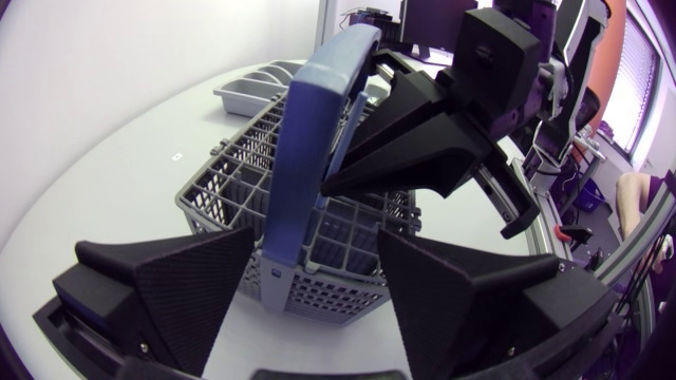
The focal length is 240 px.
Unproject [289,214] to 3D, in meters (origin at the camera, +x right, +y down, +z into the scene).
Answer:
(-0.017, 0.019, 0.105)

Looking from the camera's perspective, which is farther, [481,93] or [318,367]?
[318,367]

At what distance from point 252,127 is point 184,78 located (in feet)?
1.913

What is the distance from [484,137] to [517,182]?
0.033m

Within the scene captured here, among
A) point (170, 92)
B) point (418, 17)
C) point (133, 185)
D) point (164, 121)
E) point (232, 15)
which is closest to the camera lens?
point (133, 185)

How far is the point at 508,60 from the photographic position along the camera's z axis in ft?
0.282

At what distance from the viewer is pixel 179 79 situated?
56.9 centimetres

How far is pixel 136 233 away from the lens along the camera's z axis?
0.233 metres

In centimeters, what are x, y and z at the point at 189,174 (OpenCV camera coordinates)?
(-21.7, 0.4, 33.0)

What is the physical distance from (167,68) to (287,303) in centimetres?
66.6

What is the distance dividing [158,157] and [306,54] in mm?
1124

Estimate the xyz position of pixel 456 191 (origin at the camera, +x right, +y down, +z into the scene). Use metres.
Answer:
(0.219, 0.033, 0.366)

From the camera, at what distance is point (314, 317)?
19.3 cm

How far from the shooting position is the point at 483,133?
0.114 m

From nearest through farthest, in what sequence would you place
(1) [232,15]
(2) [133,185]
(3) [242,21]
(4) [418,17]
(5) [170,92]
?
(2) [133,185] → (5) [170,92] → (1) [232,15] → (3) [242,21] → (4) [418,17]

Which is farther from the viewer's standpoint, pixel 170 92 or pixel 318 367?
pixel 170 92

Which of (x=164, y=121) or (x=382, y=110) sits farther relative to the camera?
(x=164, y=121)

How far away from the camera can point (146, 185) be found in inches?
11.75

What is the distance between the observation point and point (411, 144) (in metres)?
0.112

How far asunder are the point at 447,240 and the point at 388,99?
243 millimetres

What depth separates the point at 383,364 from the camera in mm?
165

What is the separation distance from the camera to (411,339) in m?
0.064

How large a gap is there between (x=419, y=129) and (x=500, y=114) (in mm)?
55
